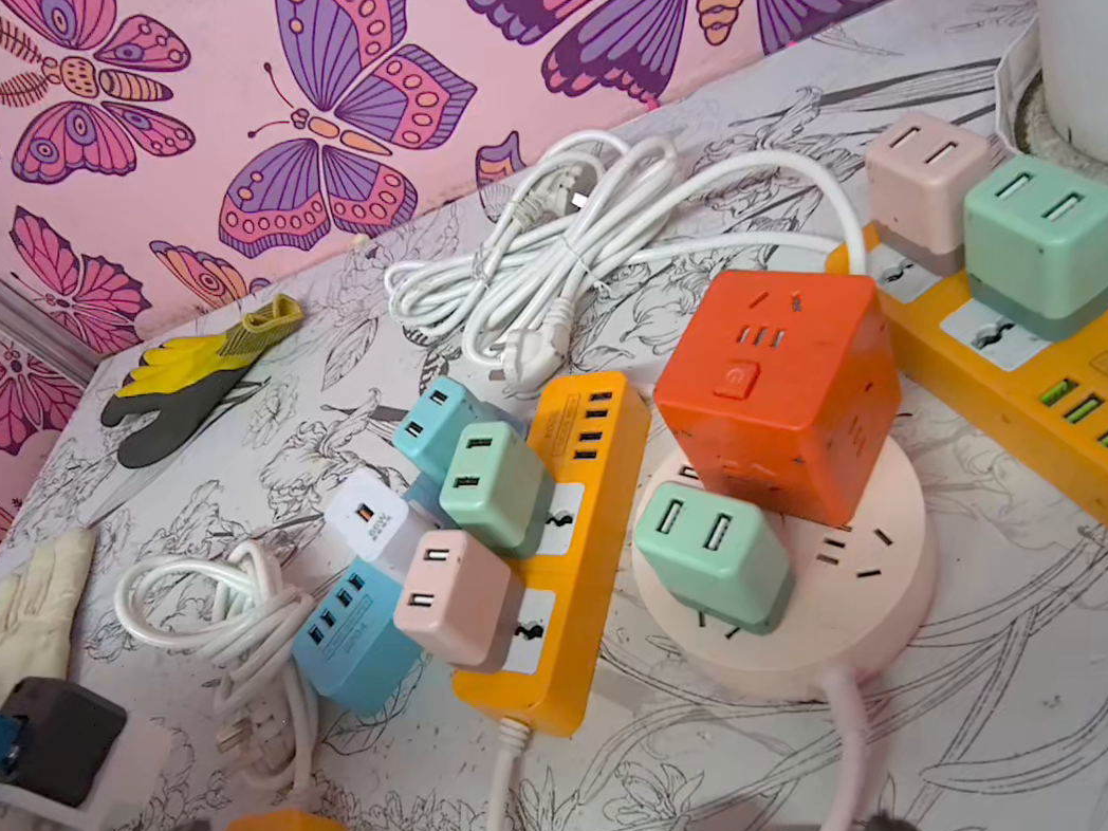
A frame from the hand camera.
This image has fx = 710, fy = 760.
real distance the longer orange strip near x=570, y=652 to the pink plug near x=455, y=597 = 5.5cm
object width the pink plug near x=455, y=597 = 5.1cm
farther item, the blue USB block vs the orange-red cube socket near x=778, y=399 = the blue USB block
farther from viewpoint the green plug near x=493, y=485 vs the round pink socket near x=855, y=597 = the green plug
